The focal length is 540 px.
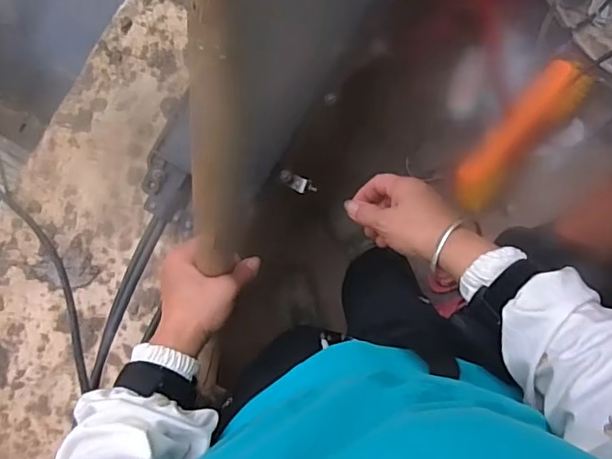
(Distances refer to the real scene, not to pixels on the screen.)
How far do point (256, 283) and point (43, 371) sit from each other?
0.425 m

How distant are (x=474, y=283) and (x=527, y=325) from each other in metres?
0.050

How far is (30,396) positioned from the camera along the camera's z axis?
68.8cm

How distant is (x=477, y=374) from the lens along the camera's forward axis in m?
0.421

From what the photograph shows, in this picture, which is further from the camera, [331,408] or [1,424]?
[1,424]

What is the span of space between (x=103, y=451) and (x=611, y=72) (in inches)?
46.79

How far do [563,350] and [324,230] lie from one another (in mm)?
754

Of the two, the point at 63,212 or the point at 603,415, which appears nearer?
the point at 603,415

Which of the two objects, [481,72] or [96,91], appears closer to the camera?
[96,91]

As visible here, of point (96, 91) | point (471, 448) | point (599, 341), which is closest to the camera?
point (471, 448)

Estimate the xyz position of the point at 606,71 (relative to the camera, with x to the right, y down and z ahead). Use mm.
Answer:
(624, -328, 1097)

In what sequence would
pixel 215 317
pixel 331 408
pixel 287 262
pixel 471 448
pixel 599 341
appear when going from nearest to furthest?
pixel 471 448
pixel 331 408
pixel 599 341
pixel 215 317
pixel 287 262

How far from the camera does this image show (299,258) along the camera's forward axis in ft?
3.513

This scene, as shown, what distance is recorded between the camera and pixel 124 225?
68.2 centimetres

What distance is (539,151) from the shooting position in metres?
1.113

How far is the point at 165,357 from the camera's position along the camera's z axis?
0.415 metres

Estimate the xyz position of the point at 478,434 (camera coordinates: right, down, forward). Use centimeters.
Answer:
(7.3, 8.7, 22.7)

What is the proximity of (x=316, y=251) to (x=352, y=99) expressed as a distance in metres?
0.314

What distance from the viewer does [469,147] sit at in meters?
1.111

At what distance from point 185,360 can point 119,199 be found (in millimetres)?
319

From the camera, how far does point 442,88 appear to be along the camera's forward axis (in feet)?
3.578

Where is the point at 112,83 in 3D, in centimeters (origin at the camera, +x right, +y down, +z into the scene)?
(-23.7, -17.8, 68.0)

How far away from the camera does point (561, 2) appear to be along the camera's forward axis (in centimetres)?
104.6
